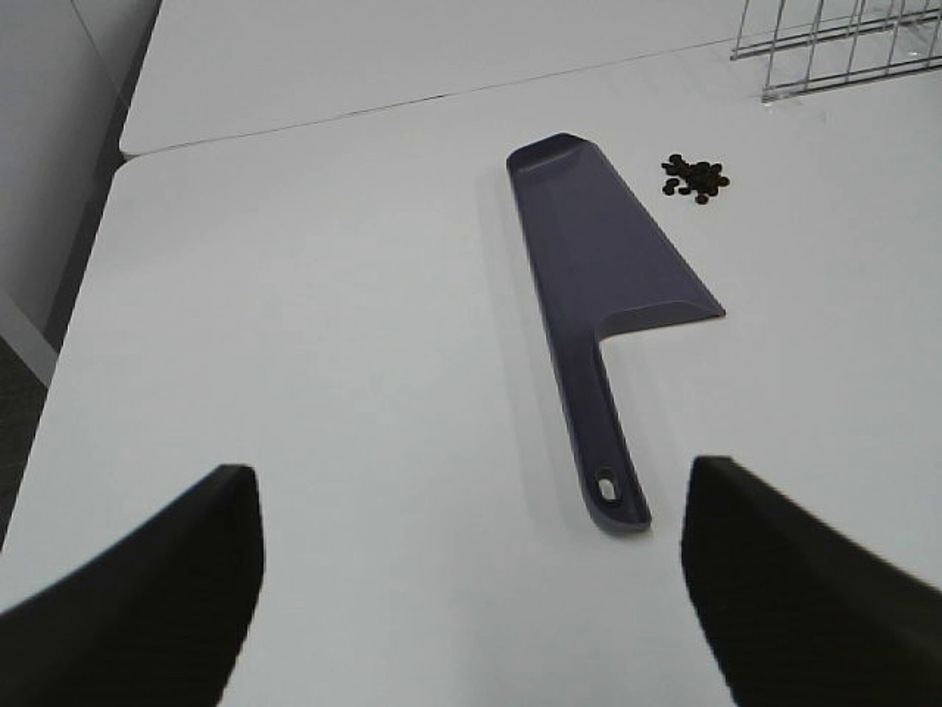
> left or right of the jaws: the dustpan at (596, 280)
right
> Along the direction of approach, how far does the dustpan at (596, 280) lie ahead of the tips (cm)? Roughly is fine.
36
